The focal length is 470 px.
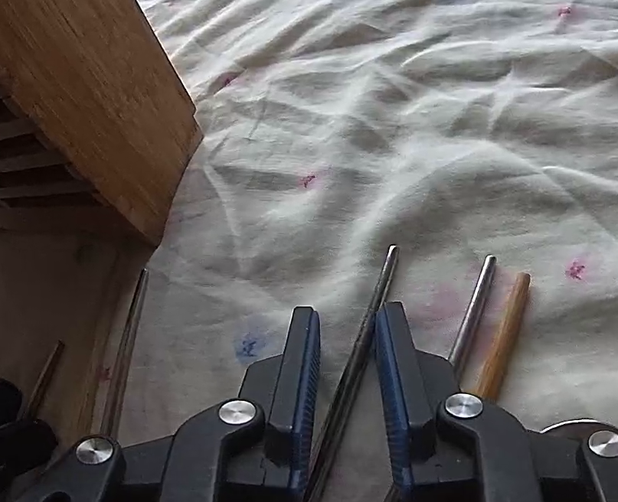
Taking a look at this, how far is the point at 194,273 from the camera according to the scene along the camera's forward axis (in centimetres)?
15.9

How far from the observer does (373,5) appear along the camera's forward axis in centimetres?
20.5

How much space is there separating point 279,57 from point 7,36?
130mm

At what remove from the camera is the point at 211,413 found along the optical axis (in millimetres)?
83

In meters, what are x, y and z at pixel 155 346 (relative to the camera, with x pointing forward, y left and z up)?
(0.150, 0.051, -0.032)

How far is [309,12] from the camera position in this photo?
0.712 ft

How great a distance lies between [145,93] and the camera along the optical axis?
0.526 ft

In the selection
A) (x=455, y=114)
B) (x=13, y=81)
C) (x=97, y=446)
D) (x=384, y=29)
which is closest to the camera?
(x=97, y=446)

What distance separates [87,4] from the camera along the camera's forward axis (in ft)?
0.410

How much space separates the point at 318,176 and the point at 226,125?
56 millimetres

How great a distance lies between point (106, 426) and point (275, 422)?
90 millimetres

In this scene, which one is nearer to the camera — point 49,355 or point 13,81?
point 13,81

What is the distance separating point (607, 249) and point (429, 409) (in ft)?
0.252

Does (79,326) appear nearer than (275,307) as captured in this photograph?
No

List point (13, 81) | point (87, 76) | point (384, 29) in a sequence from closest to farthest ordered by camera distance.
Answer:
point (13, 81)
point (87, 76)
point (384, 29)

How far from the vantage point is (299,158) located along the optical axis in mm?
169

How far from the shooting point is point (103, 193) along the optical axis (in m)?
0.147

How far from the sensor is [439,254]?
13.2cm

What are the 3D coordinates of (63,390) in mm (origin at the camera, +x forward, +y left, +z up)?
(153, 91, -53)

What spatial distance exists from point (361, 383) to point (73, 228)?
133mm

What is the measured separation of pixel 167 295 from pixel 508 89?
0.142 metres

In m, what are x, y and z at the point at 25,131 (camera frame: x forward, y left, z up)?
(0.122, 0.087, 0.034)

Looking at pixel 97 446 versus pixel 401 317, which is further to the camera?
pixel 401 317
